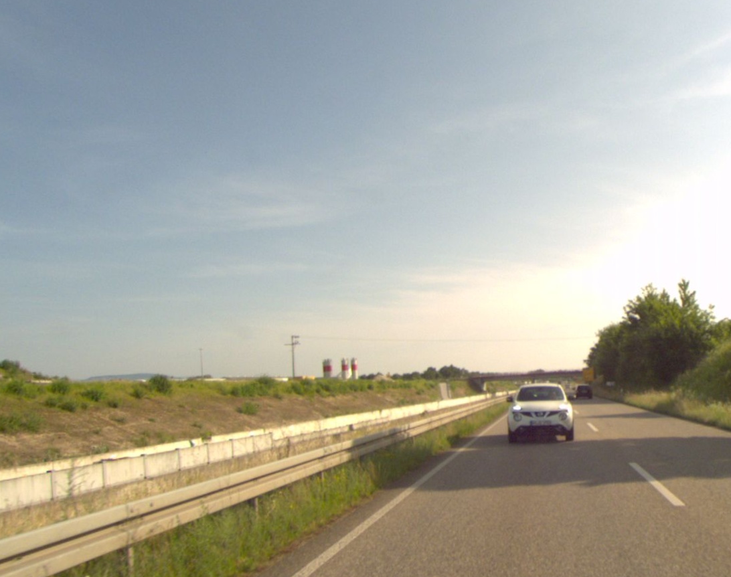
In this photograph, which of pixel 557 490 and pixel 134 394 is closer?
pixel 557 490

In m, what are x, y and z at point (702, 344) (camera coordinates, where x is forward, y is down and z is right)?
(43.27, 3.88, 26.51)

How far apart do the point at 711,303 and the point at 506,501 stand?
4524cm

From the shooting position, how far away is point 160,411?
77444mm

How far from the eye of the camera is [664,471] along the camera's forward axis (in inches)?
379

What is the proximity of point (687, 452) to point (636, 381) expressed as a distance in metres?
55.9

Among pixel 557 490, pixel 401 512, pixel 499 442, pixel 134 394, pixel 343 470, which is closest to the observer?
pixel 401 512

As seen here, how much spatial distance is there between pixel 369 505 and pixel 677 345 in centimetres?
4331

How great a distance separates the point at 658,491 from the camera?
796cm

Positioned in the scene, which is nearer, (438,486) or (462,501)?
(462,501)

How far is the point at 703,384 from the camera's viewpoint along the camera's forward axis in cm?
3187

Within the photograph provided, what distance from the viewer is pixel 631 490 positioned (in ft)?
26.8

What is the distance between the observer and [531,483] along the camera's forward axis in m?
9.40

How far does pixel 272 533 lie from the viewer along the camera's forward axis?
6.83 m

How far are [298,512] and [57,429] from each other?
59.6 metres

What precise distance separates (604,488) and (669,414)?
761 inches

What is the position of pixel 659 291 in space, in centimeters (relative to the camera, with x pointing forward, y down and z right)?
(5426, -29, 2818)

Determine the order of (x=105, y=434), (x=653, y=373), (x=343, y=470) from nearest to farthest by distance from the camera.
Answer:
(x=343, y=470), (x=653, y=373), (x=105, y=434)

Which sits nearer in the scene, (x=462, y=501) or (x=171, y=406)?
(x=462, y=501)

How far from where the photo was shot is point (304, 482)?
25.0ft

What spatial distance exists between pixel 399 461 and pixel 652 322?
46197 millimetres

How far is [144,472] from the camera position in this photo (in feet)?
96.8

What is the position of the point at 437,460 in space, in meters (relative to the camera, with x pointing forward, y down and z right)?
(13.41, 3.80, 1.64)
